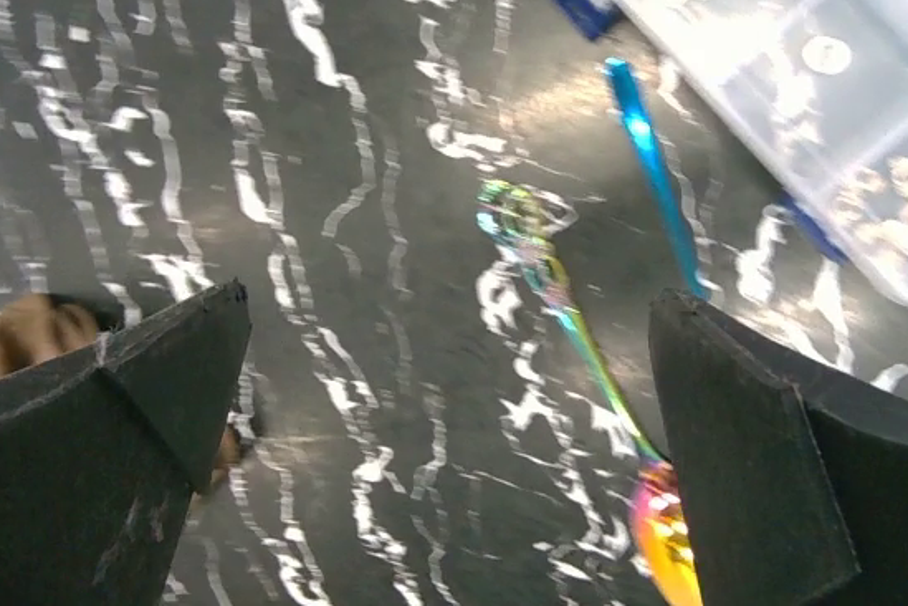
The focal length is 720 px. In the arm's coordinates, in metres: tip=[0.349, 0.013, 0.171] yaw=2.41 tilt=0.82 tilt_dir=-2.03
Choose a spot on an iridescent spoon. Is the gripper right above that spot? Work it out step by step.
Iridescent spoon: pixel (511, 209)
Spot straight below the gripper: (560, 223)
Offset right in the image ≈ -0.021 m
Offset up in the image ≈ 0.005 m
Image right, in the arm's axes = (cos(yaw), sin(yaw)) = (cos(2.41), sin(2.41)) = (-0.744, 0.668)
Image up, in the arm's axes = (-sin(yaw), cos(yaw)) = (-0.668, -0.744)
Move = offset right × image right + offset up × image up = -0.021 × (-0.744, 0.668) + 0.005 × (-0.668, -0.744) = (0.012, -0.018) m
New position = tip + move = (0.349, 0.013) + (0.012, -0.018) = (0.361, -0.005) m
Length of the move = √(0.012² + (-0.018)²) = 0.022 m
Lined up (within 0.02 m)? 0.022 ≥ 0.02, so no
